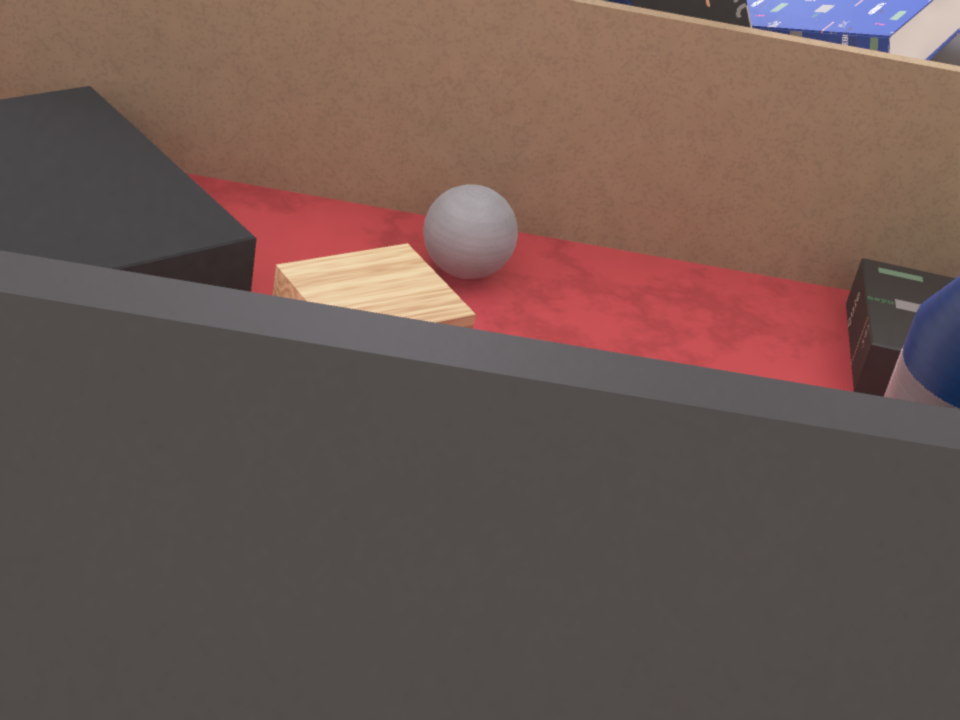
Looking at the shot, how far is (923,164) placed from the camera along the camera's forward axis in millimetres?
757

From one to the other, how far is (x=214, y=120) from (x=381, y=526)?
35.3 centimetres

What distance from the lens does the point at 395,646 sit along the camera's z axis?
1.614ft

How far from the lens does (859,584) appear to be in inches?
18.51

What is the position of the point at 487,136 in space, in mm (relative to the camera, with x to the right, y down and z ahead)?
(4, -105, 762)

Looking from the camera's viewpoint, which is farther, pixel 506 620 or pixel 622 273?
pixel 622 273

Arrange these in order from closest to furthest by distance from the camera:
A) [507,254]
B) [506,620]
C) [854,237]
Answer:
1. [506,620]
2. [507,254]
3. [854,237]

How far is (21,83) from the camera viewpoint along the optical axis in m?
0.76

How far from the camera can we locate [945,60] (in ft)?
3.33

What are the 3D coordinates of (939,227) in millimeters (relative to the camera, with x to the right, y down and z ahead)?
(219, -63, 775)

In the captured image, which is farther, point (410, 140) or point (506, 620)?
point (410, 140)

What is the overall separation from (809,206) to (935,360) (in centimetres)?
22.8

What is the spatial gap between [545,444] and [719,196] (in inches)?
13.92

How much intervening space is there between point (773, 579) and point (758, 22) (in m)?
0.46

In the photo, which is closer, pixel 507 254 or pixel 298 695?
pixel 298 695

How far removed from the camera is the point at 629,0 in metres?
0.91

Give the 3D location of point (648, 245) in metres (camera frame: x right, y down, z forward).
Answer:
(0.082, -0.056, 0.789)

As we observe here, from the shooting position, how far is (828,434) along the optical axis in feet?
1.45

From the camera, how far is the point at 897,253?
78.4 cm

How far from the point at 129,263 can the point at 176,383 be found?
20.6 centimetres

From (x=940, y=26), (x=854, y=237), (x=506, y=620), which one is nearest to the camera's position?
(x=506, y=620)

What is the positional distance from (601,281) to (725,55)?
0.386 feet

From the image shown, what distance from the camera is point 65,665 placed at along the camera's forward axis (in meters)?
0.50
